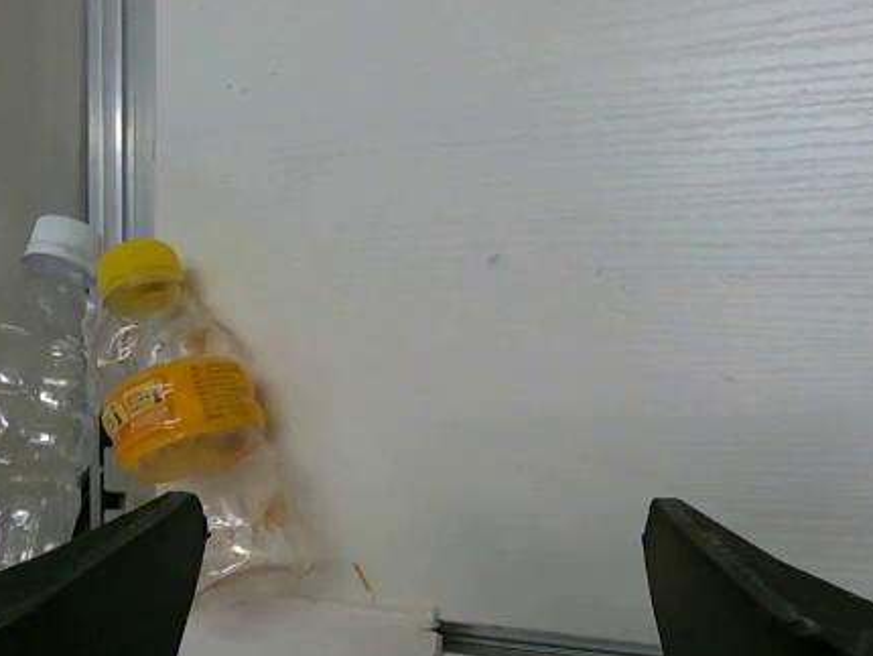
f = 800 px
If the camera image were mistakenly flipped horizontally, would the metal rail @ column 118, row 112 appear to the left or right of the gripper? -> right
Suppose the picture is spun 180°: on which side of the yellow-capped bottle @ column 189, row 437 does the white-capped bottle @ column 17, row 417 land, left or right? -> right
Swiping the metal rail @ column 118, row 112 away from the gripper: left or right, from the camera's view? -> left
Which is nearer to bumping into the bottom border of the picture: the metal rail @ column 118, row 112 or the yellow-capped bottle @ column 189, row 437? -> the yellow-capped bottle
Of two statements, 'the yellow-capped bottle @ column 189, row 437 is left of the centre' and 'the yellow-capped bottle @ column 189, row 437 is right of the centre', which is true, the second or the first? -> the first
